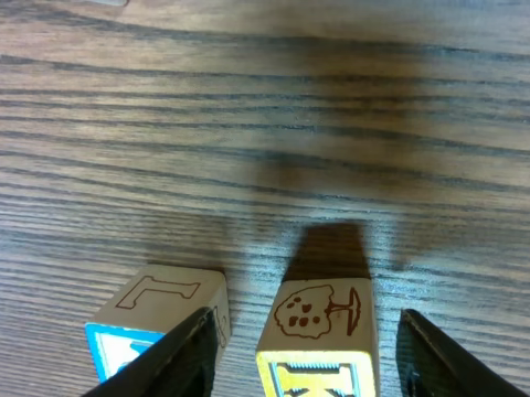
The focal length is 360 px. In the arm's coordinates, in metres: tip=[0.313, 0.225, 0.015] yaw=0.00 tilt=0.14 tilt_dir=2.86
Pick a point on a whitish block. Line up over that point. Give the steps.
Whitish block: pixel (316, 349)
Where the gripper would land: (304, 328)
Error right in the image ≈ 0.004 m
Error up in the image ≈ 0.000 m
Image right, in the arm's axes = (cos(yaw), sin(yaw)) = (cos(0.00), sin(0.00)) = (1.000, 0.000)
Image up, in the arm's axes = (-sin(yaw), cos(yaw)) = (0.000, 1.000)
Move = error right × image right + error up × image up = 0.004 × (1.000, 0.000) + 0.000 × (0.000, 1.000) = (0.004, 0.000) m
Target = tip + move = (0.313, 0.225) + (0.004, 0.000) = (0.317, 0.225) m
Distance to move = √(0.004² + 0.000²) = 0.004 m
Already lined up (within 0.02 m)? 0.004 < 0.02, so yes
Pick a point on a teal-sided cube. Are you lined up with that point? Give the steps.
Teal-sided cube: pixel (167, 291)
Where the gripper would land: (304, 328)
Error right in the image ≈ -0.044 m
Error up in the image ≈ -0.001 m
Image right, in the arm's axes = (cos(yaw), sin(yaw)) = (cos(0.00), sin(0.00)) = (1.000, 0.000)
Image up, in the arm's axes = (-sin(yaw), cos(yaw)) = (0.000, 1.000)
Move = error right × image right + error up × image up = -0.044 × (1.000, 0.000) + (-0.001) × (0.000, 1.000) = (-0.044, -0.001) m
Target = tip + move = (0.313, 0.225) + (-0.044, -0.001) = (0.269, 0.224) m
Distance to move = √((-0.044)² + (-0.001)²) = 0.044 m
Lined up (within 0.02 m)? 0.044 ≥ 0.02, so no
